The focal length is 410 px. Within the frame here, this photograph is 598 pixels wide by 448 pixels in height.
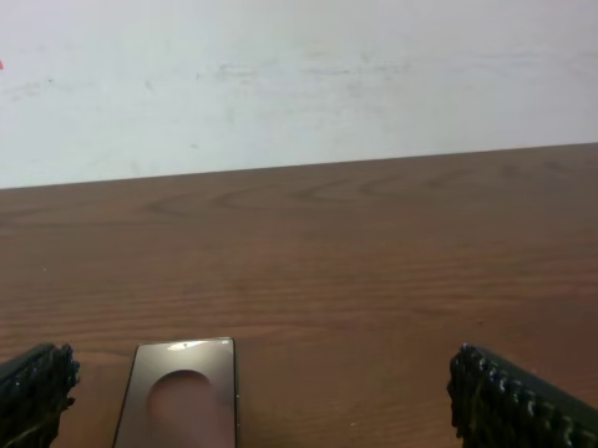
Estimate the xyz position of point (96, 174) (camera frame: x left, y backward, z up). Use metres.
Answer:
(0.293, -0.561, 0.071)

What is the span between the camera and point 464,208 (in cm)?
54.2

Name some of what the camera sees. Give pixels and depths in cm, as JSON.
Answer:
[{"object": "plain white wall", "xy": [259, 75], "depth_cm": 55.9}]

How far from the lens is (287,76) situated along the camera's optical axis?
57.1 cm

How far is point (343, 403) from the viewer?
281mm

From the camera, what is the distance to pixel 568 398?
0.240 ft

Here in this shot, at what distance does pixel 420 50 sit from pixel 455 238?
302 mm

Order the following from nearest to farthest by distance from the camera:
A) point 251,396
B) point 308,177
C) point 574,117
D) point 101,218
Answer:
point 251,396
point 101,218
point 308,177
point 574,117

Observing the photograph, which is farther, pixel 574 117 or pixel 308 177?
pixel 574 117

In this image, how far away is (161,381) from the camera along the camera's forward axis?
11.15 inches

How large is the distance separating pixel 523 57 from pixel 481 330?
1.685 feet

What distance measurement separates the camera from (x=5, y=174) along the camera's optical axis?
527 millimetres

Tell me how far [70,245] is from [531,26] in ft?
2.359

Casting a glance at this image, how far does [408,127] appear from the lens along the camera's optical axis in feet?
2.186

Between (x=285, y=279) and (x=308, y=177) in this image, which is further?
(x=308, y=177)

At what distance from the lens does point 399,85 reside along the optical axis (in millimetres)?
626

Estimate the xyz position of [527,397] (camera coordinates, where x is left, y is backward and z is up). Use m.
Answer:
(-0.040, -0.075, -0.031)

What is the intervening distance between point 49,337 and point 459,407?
324 mm
